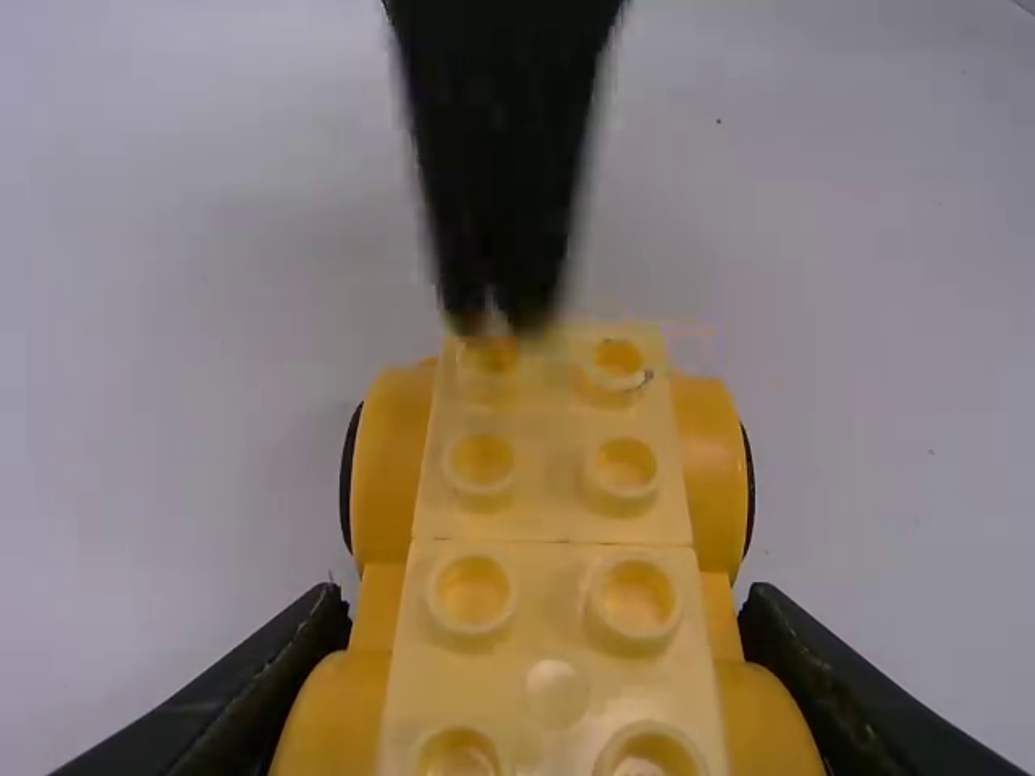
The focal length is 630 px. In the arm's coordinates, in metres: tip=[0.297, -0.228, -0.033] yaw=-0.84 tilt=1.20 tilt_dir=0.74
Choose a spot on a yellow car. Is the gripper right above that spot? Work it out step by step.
Yellow car: at (553, 558)
Spot straight below the gripper: (534, 623)
Error right in the image ≈ 0.003 m
Error up in the image ≈ -0.007 m (measured in the arm's xy plane; from this camera angle, the point appears above the landing spot)
Image right, in the arm's axes = (cos(yaw), sin(yaw)) = (cos(-0.84), sin(-0.84)) = (0.667, -0.745)
Image up, in the arm's axes = (-sin(yaw), cos(yaw)) = (0.745, 0.667)
Move = error right · image right + error up · image up = 0.003 · (0.667, -0.745) + (-0.007) · (0.745, 0.667) = (-0.003, -0.007) m
New position = tip + move = (0.297, -0.228) + (-0.003, -0.007) = (0.294, -0.235) m
Length of the move = √((-0.003)² + (-0.007)²) = 0.008 m
Lined up (within 0.02 m)? 0.008 < 0.02, so yes
